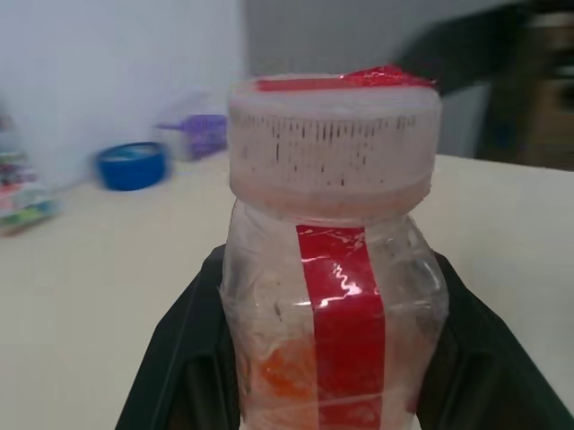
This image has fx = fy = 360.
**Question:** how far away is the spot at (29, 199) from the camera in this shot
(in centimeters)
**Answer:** roughly 46.0 centimeters

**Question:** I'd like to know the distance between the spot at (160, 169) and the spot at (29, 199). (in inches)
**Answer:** roughly 7.4 inches

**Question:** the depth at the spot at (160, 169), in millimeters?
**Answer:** roughly 587 millimeters

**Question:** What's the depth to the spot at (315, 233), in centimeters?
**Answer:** roughly 6.2 centimeters

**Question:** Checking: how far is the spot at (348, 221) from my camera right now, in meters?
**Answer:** roughly 0.061 meters

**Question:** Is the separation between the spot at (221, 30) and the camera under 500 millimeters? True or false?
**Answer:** false

